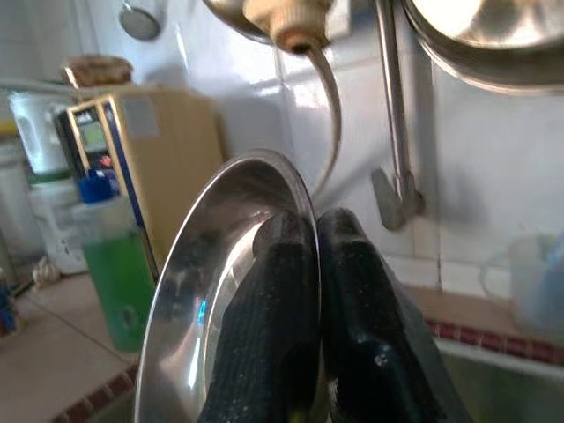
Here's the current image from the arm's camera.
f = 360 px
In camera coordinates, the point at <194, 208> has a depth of 191 mm.
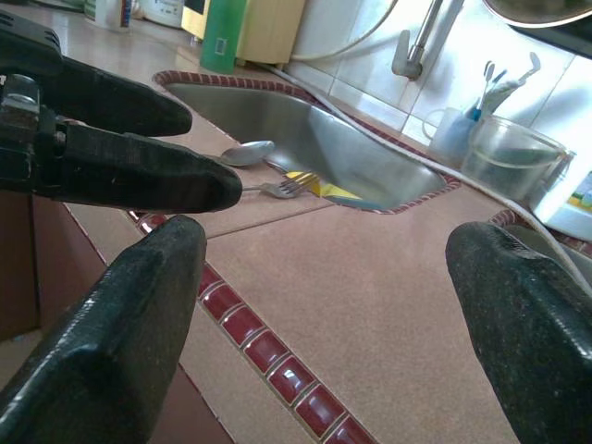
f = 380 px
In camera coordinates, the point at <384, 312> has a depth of 241 mm.
